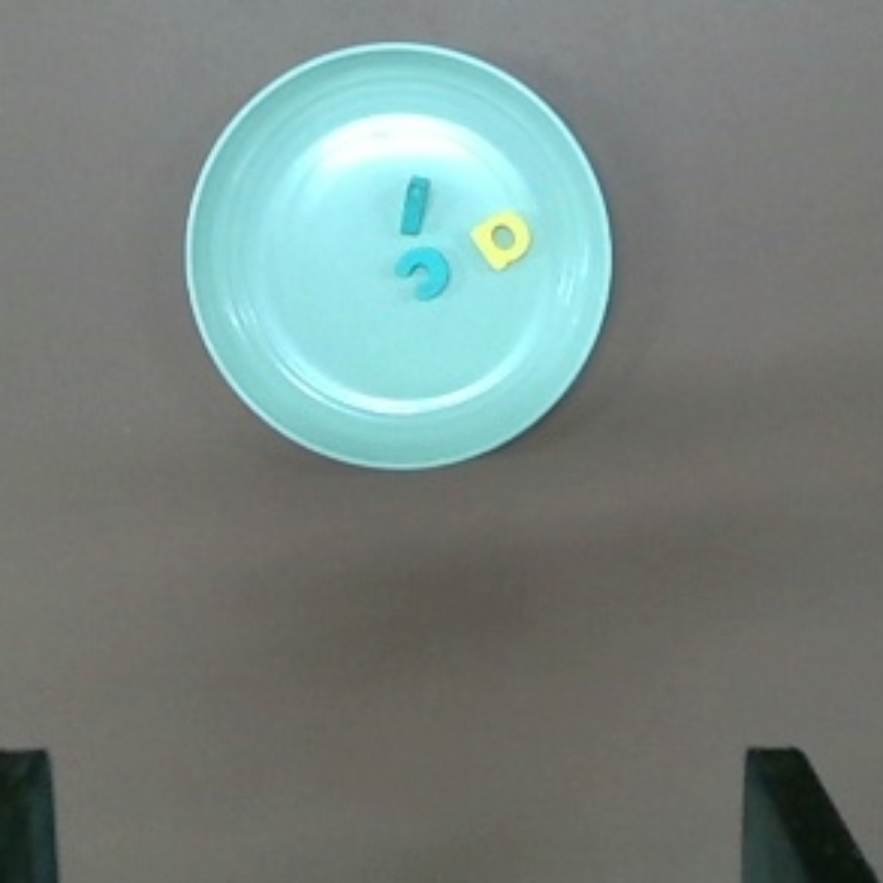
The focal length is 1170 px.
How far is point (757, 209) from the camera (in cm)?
56.0
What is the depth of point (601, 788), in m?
0.60
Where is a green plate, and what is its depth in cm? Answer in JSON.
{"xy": [396, 317], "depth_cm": 56.3}
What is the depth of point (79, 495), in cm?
58.7
